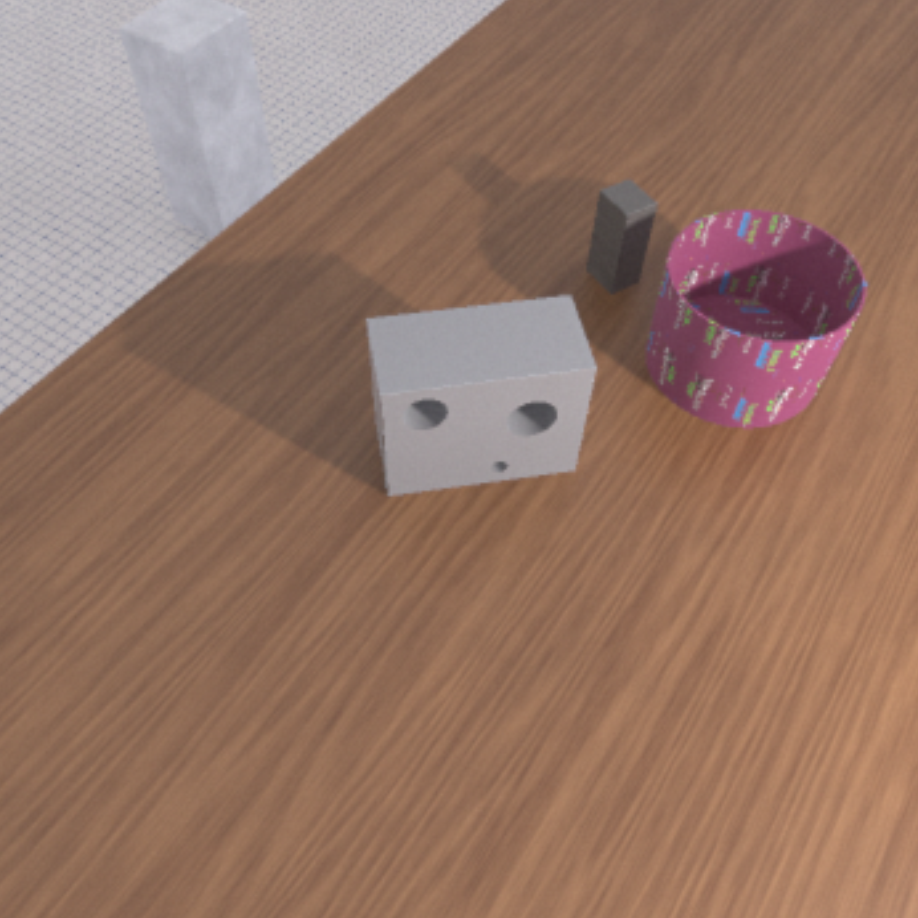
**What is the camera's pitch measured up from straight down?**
~38°

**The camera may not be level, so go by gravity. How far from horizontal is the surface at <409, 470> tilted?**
~90°

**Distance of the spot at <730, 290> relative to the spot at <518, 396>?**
~249 millimeters

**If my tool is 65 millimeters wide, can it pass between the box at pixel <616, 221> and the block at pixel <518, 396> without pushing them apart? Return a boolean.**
true

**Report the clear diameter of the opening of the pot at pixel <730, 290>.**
~123 millimeters

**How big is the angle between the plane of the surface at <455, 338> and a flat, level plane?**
~0°

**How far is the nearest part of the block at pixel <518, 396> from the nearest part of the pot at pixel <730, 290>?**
~74 millimeters

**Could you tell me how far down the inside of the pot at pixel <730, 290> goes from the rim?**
~74 millimeters

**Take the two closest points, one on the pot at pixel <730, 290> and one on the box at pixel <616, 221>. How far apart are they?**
~37 millimeters

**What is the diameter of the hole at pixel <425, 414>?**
~27 millimeters

